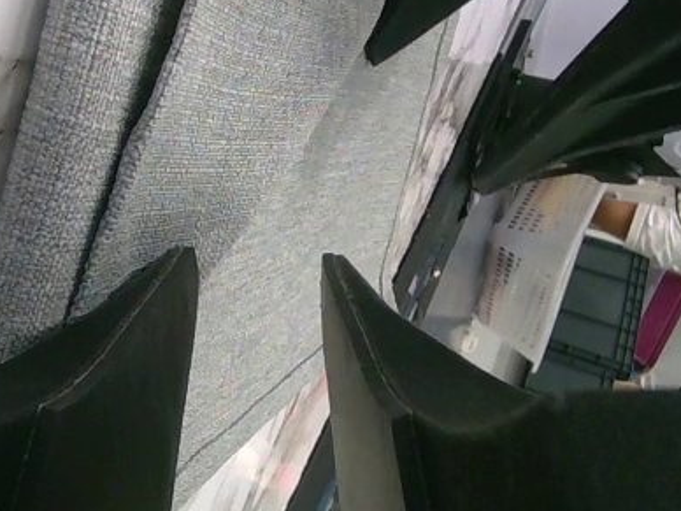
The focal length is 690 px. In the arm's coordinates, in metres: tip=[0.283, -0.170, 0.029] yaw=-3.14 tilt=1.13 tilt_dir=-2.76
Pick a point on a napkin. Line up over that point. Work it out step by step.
Napkin: at (288, 71)
Going straight down, the gripper lands at: (181, 247)
Offset right in the picture ≈ 0.046 m
Offset up in the picture ≈ 0.028 m
Picture right, in the arm's axes = (cos(yaw), sin(yaw)) = (cos(-3.14), sin(-3.14)) = (-1.000, -0.002)
Picture up, in the arm's axes = (-sin(yaw), cos(yaw)) = (0.002, -1.000)
Move = offset right × picture right + offset up × picture up = 0.046 × (-1.000, -0.002) + 0.028 × (0.002, -1.000) = (-0.046, -0.028) m
New position = tip + move = (0.283, -0.170) + (-0.046, -0.028) = (0.237, -0.198) m
Distance to move = √((-0.046)² + (-0.028)²) = 0.054 m
Lined up to begin with (within 0.02 m)? 0.054 ≥ 0.02, so no
